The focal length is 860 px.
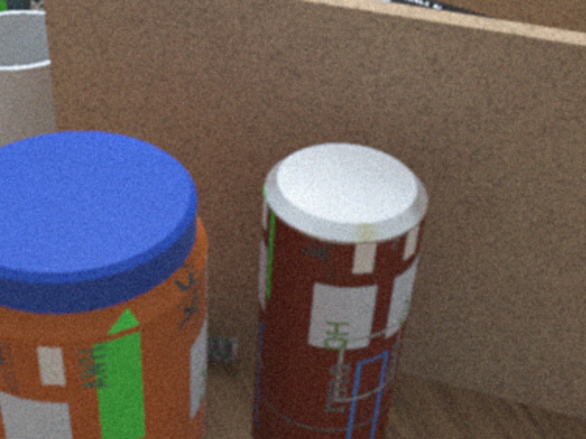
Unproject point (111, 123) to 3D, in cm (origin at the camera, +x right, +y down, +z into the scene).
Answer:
(-7.7, -4.1, 36.2)

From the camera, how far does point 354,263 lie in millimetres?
266

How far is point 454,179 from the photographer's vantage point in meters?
0.332

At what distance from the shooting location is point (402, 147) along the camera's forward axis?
330 millimetres

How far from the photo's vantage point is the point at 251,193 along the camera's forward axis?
363 mm

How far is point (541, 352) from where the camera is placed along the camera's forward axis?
36.9 centimetres

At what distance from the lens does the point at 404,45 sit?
30.6 centimetres

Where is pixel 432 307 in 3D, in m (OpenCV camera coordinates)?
(0.059, 0.037, 0.371)

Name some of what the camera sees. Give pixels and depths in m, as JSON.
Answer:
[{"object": "can", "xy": [332, 313], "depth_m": 0.279}, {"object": "jar", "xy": [80, 338], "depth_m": 0.237}]

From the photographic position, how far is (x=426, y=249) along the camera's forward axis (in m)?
0.355

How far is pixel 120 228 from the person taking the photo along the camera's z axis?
24.5 centimetres
